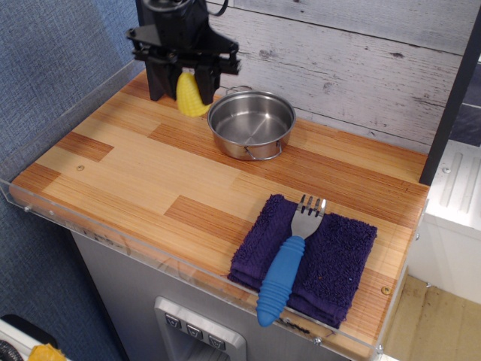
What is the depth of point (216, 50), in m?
0.38
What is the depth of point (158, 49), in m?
0.40
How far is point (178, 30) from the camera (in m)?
0.37
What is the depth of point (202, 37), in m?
0.39
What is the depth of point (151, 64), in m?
0.41
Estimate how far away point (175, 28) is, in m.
0.37
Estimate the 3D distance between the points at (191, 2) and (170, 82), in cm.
9.4
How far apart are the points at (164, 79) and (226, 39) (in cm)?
7.2
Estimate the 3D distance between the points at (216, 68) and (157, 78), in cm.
5.9
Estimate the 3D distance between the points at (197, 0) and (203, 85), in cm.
7.2
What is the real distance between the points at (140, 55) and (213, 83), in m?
0.07
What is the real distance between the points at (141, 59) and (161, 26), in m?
0.06
